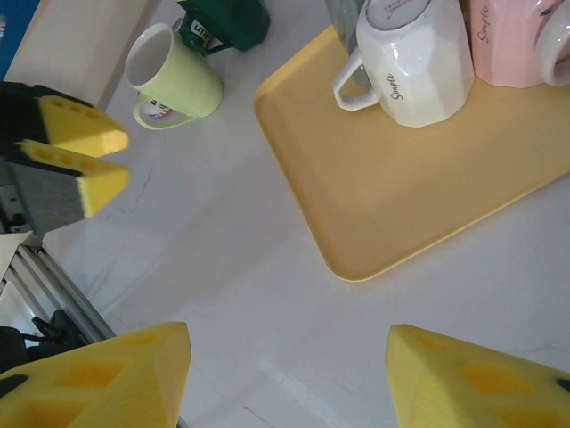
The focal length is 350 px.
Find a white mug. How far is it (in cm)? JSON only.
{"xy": [414, 58], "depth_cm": 24.6}
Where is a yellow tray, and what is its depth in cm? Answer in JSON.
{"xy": [419, 187], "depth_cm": 31.4}
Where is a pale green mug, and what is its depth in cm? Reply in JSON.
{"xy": [174, 80], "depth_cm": 40.2}
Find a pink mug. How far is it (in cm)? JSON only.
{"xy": [508, 45], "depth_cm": 25.0}
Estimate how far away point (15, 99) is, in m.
0.238
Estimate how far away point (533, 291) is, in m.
0.256
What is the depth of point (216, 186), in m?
0.443
